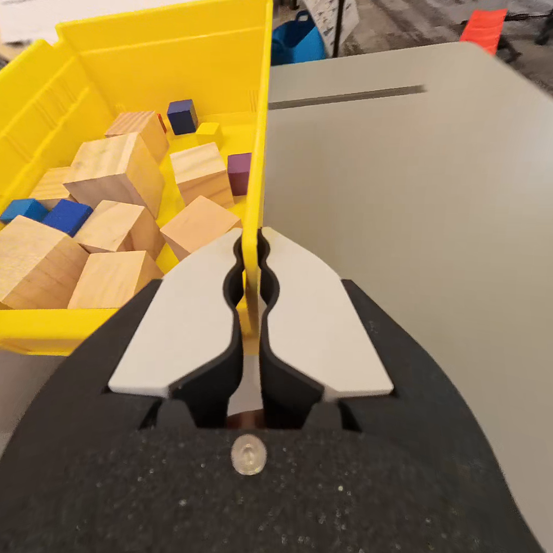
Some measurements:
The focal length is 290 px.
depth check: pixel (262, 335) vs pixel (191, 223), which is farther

Pixel (191, 223)

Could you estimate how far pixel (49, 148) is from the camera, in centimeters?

About 23.1cm

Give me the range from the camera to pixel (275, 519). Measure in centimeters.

About 4.6cm

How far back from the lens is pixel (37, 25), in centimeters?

About 31.0cm

